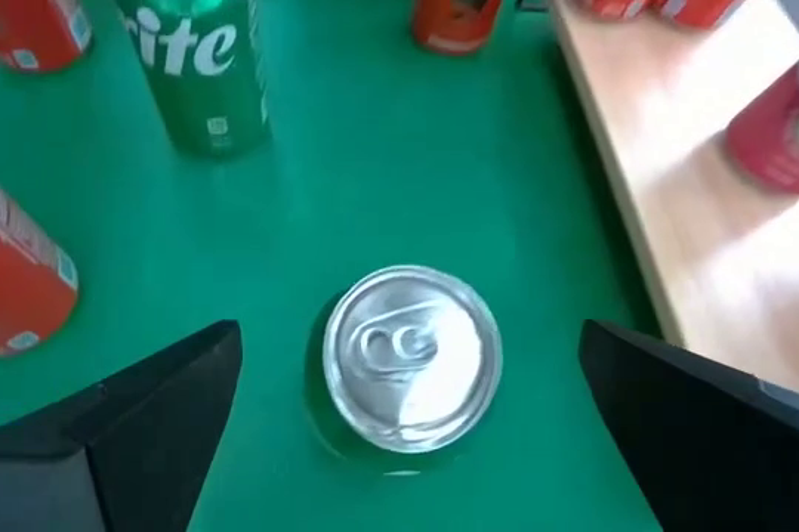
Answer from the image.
Input: Suppose someone exchanges the positions of the red can at (34, 31) and the green soda can at (193, 34); where would the red can at (34, 31) sit relative to the green soda can at (193, 34) in the photo, right or left?
Output: right
Input: Copying the photo's arrangement of the green soda can at (193, 34) and the red can at (34, 31) onto a shelf, which side would the red can at (34, 31) occupy, right or left?
Output: left
